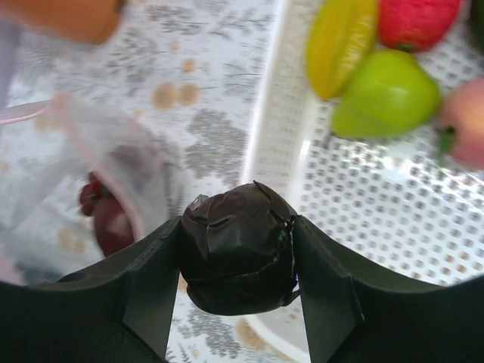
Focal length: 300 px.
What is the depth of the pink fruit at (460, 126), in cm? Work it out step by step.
True span ≈ 5.8 cm
Endpoints: (460, 86), (460, 162)
Span in pixels = 162 - 86 = 76 px
Depth = focal length * true span / span in pixels = 300 * 5.8 / 76 = 22.9 cm
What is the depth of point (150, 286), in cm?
9.0
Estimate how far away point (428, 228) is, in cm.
27.1
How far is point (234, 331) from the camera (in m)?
0.361
